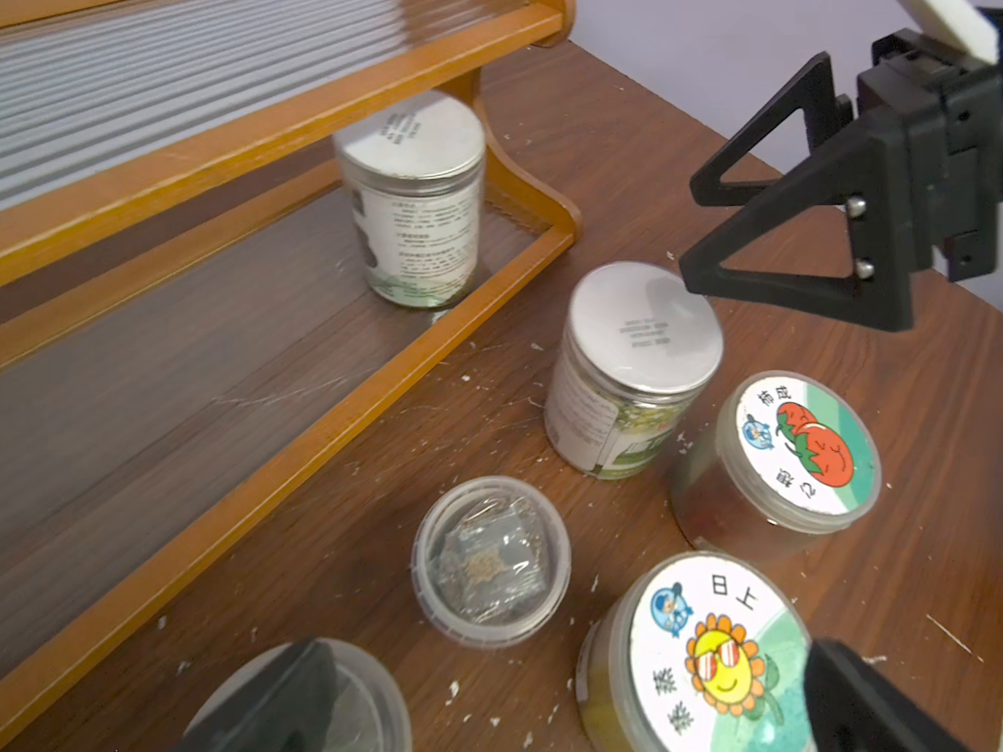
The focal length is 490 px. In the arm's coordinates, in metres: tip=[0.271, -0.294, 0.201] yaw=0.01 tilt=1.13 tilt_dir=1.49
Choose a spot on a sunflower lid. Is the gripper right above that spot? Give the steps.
Sunflower lid: at (719, 640)
Spot straight below the gripper: (496, 721)
Offset right in the image ≈ 0.080 m
Offset up in the image ≈ 0.020 m
Image right, in the arm's axes = (cos(yaw), sin(yaw)) = (cos(0.01), sin(0.01)) = (1.000, 0.010)
Image up, in the arm's axes = (-sin(yaw), cos(yaw)) = (-0.010, 1.000)
Move = offset right * image right + offset up * image up = 0.080 * (1.000, 0.010) + 0.020 * (-0.010, 1.000) = (0.080, 0.021) m
Goal = tip + move = (0.271, -0.294) + (0.080, 0.021) = (0.351, -0.273) m
Distance to move = sqrt(0.080^2 + 0.021^2) = 0.083 m
Lined up (within 0.02 m)? 0.083 >= 0.02, so no
